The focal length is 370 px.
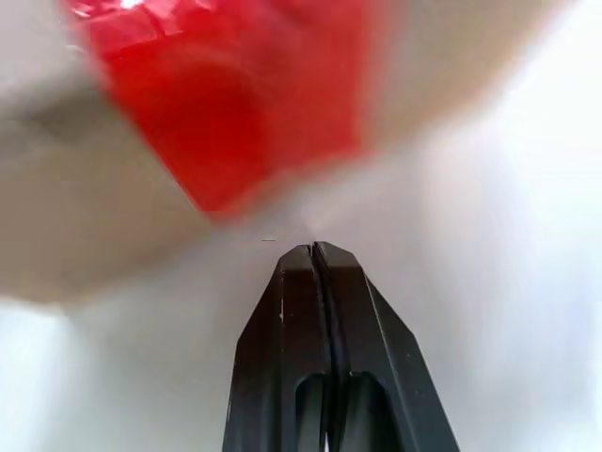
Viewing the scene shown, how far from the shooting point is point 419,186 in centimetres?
10.3

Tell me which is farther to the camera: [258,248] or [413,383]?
[258,248]

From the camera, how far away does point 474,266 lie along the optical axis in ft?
0.317

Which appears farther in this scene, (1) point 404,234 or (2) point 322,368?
(1) point 404,234

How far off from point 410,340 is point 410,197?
49mm

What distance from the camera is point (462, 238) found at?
99 millimetres

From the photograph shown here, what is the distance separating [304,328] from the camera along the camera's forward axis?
63 mm

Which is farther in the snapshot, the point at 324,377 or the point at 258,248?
the point at 258,248

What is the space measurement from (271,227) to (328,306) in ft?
0.117

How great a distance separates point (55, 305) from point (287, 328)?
6.2 cm

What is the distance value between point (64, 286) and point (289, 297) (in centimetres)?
5.4

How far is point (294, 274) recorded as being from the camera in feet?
0.243

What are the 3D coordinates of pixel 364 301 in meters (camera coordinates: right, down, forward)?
(0.013, 0.015, 0.069)

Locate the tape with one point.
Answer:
[236, 104]

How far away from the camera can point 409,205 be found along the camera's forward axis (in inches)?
4.01

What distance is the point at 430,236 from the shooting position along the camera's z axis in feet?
0.327

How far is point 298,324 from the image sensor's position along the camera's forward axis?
64 mm

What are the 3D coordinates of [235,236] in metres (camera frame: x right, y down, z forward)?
(-0.015, 0.004, 0.095)
